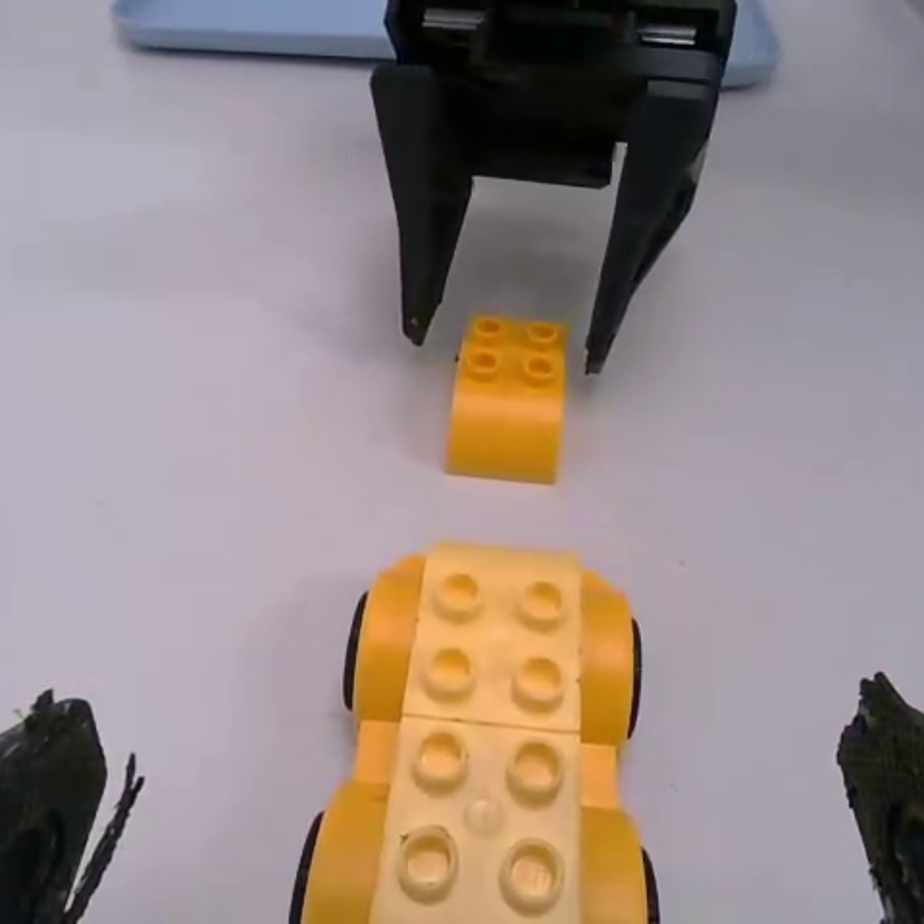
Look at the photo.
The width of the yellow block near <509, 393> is 30 mm.
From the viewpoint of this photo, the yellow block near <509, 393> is 213 mm away.
